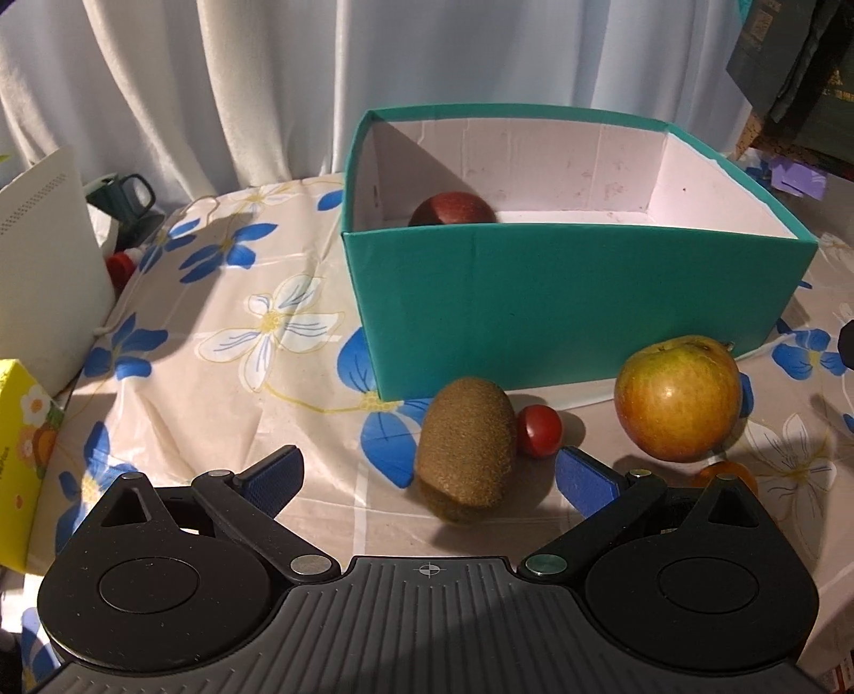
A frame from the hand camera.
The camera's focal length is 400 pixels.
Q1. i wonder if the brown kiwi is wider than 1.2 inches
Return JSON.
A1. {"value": true}

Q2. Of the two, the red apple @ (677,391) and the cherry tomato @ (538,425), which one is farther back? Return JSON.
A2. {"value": "cherry tomato"}

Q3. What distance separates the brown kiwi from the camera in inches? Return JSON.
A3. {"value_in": 6.5}

